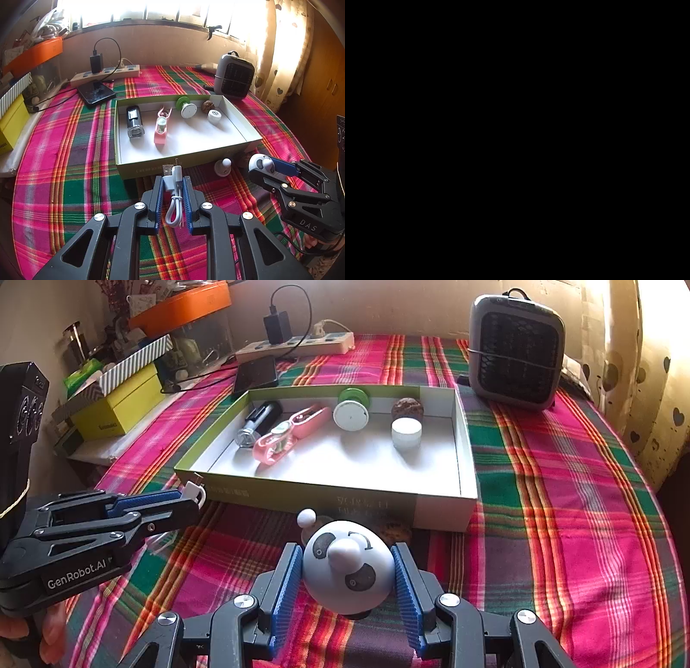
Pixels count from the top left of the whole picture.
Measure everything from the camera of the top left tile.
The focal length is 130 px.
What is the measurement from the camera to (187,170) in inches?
7.27

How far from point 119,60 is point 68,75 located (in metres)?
0.245

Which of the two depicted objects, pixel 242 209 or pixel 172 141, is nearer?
pixel 242 209

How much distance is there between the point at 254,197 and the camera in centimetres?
16.4

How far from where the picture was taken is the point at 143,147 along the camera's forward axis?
0.656 ft

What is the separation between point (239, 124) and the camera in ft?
0.831

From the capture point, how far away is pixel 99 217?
62mm

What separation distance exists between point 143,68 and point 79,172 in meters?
0.459

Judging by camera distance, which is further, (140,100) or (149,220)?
(140,100)

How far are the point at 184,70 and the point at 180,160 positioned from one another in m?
0.471

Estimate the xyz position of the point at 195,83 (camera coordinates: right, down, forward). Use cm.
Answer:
(7.6, -21.0, 40.3)

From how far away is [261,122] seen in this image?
30.5 cm

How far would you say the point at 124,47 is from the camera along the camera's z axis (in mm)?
417

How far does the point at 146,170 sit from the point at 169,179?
1.86 inches

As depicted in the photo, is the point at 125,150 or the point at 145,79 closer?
the point at 125,150

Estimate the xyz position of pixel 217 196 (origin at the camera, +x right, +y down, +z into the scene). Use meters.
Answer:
(0.060, 0.068, 0.163)

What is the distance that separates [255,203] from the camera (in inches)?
6.20
